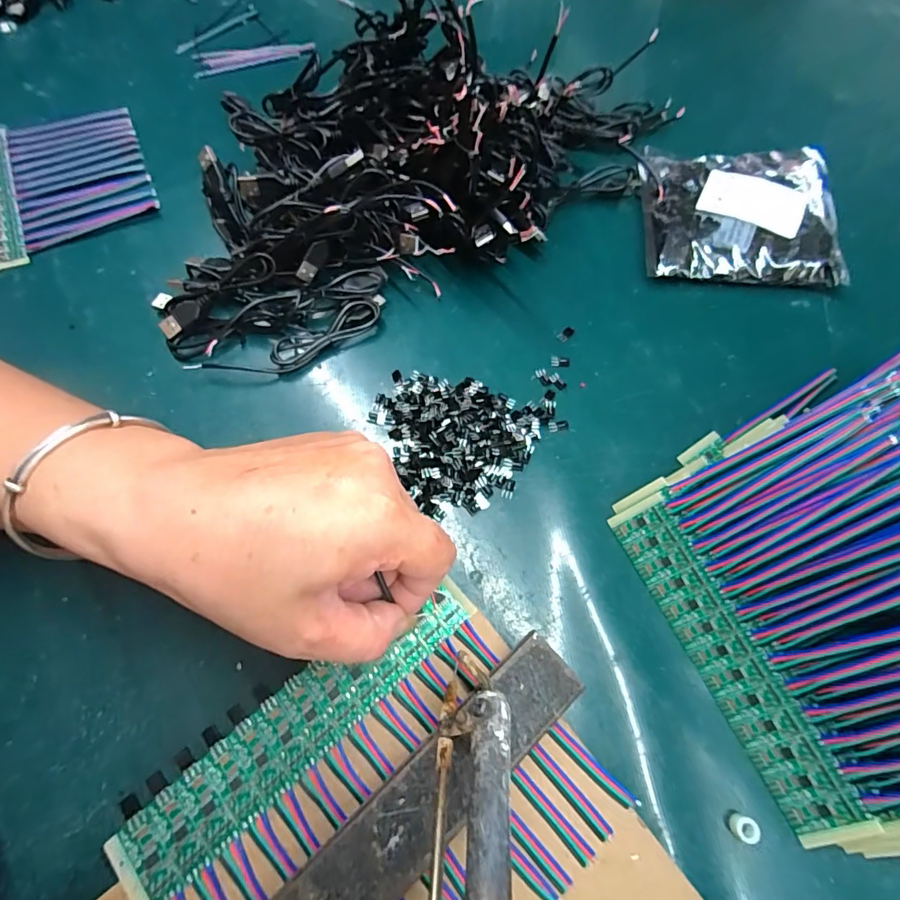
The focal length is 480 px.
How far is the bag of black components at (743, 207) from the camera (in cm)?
35.9
